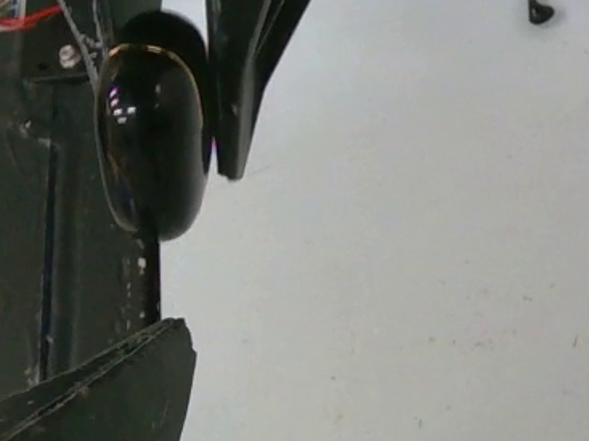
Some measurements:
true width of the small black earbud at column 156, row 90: 25 millimetres.
